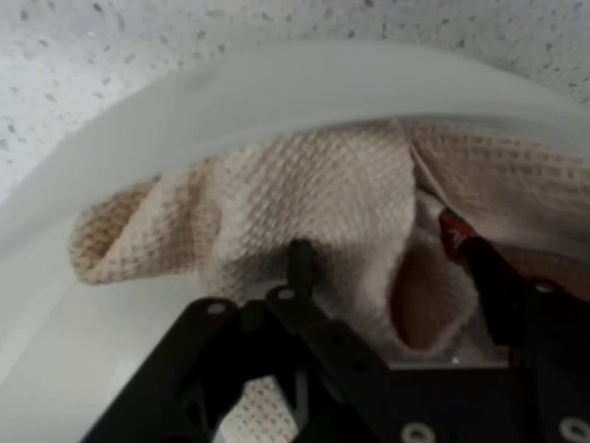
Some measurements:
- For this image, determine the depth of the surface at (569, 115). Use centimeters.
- 18.4 centimeters
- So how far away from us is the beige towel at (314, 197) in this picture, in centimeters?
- 15.2 centimeters
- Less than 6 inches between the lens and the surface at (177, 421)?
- yes
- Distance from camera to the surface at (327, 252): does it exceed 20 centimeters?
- no
